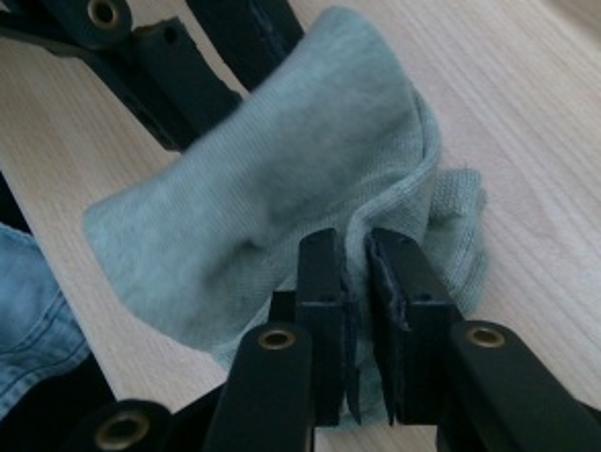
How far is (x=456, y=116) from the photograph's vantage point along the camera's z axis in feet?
0.44

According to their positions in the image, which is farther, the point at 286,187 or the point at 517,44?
the point at 517,44

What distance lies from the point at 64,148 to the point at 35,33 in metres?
0.08

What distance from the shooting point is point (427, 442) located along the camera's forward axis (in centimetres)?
10.8

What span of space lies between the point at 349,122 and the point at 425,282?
39mm

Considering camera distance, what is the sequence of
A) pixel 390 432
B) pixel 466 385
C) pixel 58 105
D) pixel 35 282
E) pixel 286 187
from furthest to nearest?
1. pixel 35 282
2. pixel 58 105
3. pixel 390 432
4. pixel 286 187
5. pixel 466 385

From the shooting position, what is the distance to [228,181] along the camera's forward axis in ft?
0.29

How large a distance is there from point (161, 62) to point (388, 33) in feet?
0.28

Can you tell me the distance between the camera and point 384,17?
0.485 feet

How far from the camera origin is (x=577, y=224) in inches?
4.63

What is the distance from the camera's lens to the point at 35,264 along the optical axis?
229 millimetres

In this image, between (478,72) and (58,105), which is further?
(58,105)

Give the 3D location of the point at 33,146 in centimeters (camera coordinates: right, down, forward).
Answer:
(-9.1, -2.7, 15.5)

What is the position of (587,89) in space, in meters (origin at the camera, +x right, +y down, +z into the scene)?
(0.085, -0.041, 0.129)

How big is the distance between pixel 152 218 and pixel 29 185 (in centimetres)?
9.1

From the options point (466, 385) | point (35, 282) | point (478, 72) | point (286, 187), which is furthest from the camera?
point (35, 282)

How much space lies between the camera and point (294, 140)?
0.09 m

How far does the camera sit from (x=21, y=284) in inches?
8.96

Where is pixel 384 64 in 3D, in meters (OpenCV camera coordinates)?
(0.016, -0.030, 0.084)

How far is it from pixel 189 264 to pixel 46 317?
182 millimetres

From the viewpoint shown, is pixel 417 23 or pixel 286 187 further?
pixel 417 23

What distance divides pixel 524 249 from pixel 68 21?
0.379 feet

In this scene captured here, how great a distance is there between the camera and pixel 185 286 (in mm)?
85
